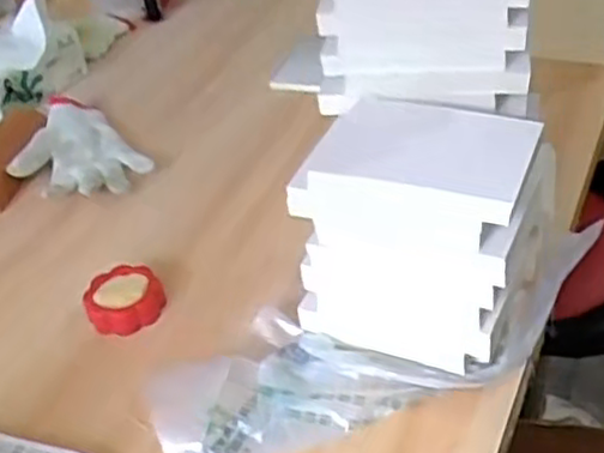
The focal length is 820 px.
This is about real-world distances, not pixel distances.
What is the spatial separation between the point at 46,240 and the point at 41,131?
0.187 m

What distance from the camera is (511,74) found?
59.4 cm

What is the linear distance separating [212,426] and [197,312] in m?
0.134

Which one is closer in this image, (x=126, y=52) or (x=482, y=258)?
(x=482, y=258)

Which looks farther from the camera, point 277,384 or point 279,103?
point 279,103

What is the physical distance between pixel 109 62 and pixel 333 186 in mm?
736

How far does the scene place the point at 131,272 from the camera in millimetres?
737

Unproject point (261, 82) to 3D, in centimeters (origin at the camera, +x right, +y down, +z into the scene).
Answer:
(-5.4, -19.3, 110.4)

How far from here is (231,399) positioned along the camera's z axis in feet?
2.018

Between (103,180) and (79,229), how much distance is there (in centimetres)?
7.7

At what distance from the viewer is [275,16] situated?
45.52 inches

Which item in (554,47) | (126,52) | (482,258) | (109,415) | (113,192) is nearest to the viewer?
(482,258)

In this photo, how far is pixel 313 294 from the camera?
0.621 metres

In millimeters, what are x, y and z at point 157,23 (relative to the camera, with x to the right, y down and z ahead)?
(-213, -301, 1226)

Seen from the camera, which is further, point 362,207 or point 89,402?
point 89,402

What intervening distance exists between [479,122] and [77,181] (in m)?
0.479

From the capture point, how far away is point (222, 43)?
1206 millimetres

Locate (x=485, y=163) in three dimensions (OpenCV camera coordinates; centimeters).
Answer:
(13.7, -4.7, 60.5)

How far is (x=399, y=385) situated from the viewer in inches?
23.91

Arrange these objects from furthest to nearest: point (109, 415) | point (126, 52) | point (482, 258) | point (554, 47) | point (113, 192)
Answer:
point (126, 52), point (554, 47), point (113, 192), point (109, 415), point (482, 258)

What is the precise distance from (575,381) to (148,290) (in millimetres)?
1141

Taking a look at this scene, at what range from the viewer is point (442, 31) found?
1.915 ft

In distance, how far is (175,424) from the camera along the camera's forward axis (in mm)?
592
